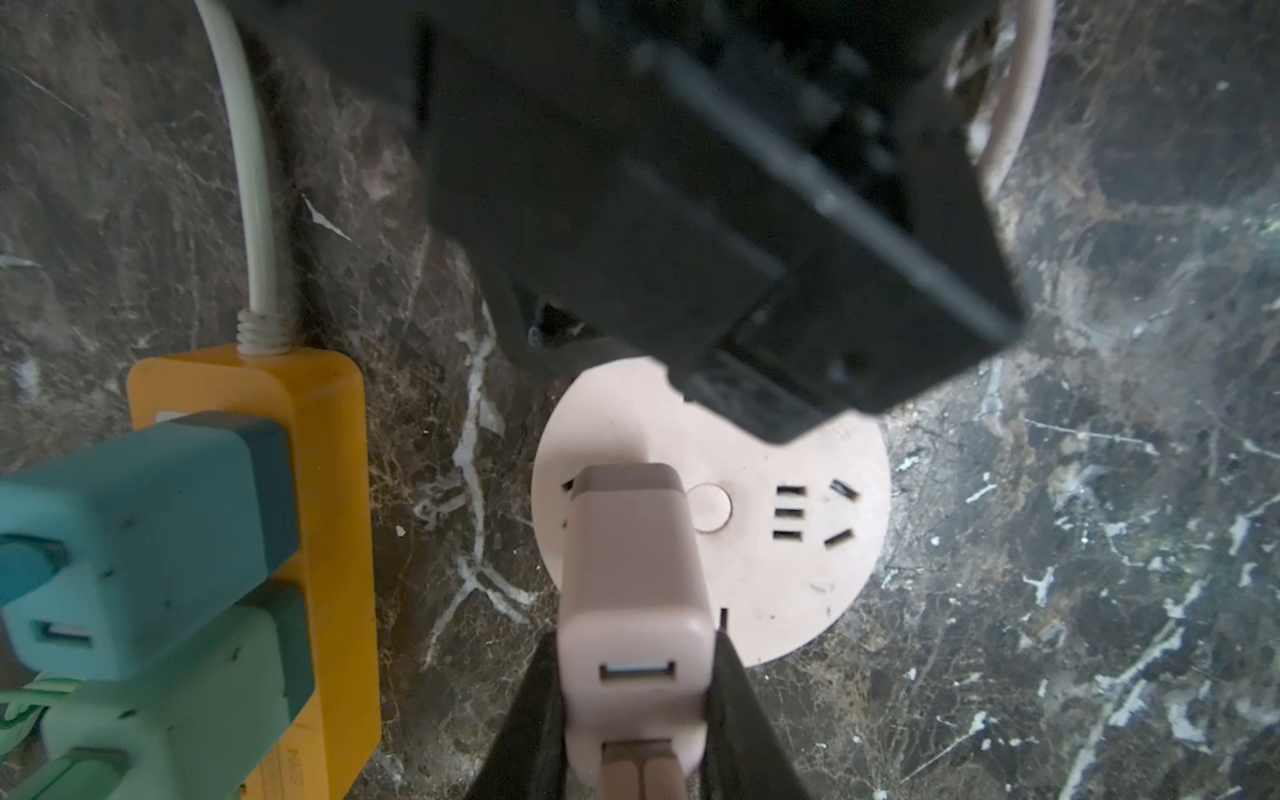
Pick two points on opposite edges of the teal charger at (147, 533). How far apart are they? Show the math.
Real size ≈ 4.4 cm
Edge pixels: (115, 439), (184, 639)
Size in pixels = sqrt((184 - 115)^2 + (639 - 439)^2) = 212 px
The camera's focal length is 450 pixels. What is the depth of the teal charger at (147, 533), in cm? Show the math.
Distance = focal length * real size / size in pixels = 450 * 4.4 / 212 = 9.3 cm
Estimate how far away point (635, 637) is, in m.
0.069
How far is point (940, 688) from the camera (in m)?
0.168
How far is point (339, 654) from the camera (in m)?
0.153
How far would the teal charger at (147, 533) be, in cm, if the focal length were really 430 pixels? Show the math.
Distance = focal length * real size / size in pixels = 430 * 4.4 / 212 = 8.9 cm
